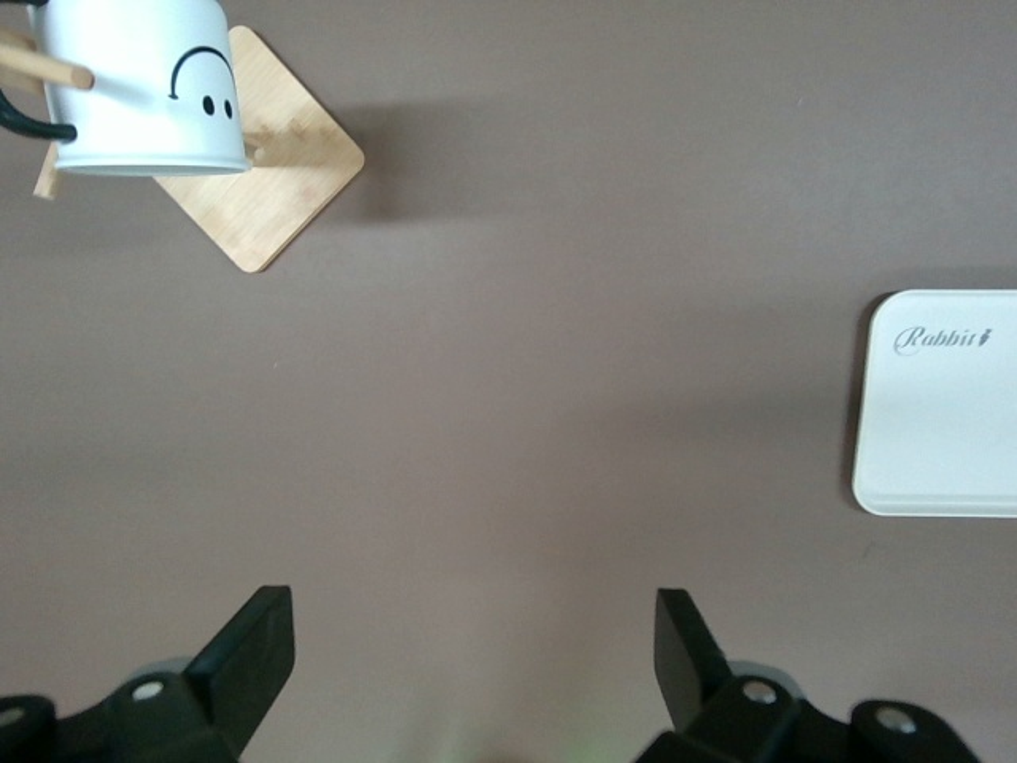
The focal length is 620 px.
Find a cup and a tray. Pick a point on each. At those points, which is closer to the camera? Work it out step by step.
Cup: pixel (153, 88), depth ≈ 29.3 cm
Tray: pixel (939, 398), depth ≈ 58.6 cm
Compare the depths: 29.3 < 58.6
Closer: cup
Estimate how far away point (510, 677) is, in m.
0.670
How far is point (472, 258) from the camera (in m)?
0.585
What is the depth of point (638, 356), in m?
0.596
